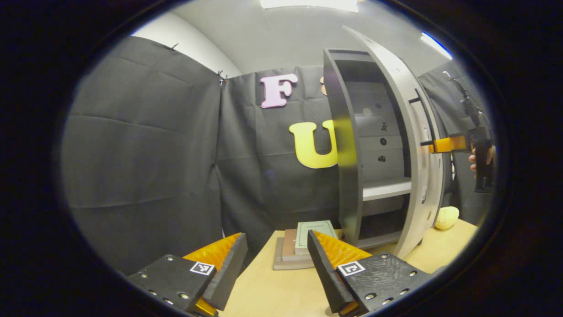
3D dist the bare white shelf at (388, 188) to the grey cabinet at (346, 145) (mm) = 260
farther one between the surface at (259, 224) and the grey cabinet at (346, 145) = surface at (259, 224)
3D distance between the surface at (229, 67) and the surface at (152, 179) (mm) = 2565
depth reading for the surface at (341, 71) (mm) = 595
